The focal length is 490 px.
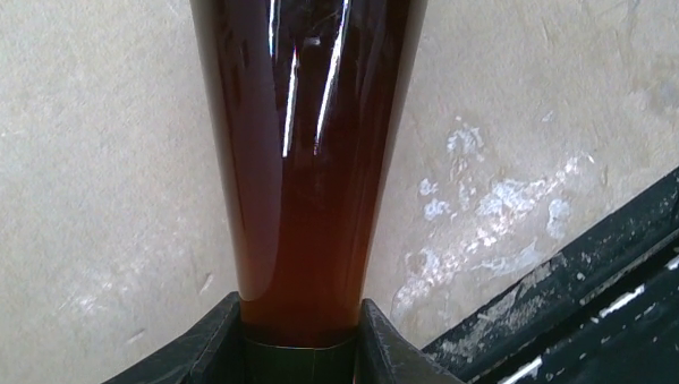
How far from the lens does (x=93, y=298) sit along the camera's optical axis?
0.163m

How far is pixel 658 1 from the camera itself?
179 millimetres

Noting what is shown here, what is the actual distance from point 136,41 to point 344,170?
0.096 metres

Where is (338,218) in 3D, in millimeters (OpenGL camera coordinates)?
(0, -6, -114)

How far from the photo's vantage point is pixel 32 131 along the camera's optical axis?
160 mm

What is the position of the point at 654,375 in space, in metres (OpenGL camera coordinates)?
(0.116, -0.068, -0.177)

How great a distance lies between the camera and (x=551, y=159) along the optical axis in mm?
176

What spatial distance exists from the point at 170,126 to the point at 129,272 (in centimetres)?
5.2

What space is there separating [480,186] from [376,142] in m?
0.070

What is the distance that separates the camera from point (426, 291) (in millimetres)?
173

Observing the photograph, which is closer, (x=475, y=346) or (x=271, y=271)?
(x=271, y=271)

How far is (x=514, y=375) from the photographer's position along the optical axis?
174 millimetres

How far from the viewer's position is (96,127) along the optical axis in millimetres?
162

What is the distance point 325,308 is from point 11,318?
11.8 centimetres

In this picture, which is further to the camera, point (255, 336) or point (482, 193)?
point (482, 193)

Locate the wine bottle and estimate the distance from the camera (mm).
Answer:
(306, 177), 110 mm

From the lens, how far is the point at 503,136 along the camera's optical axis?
0.573 feet

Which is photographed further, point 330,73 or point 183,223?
point 183,223
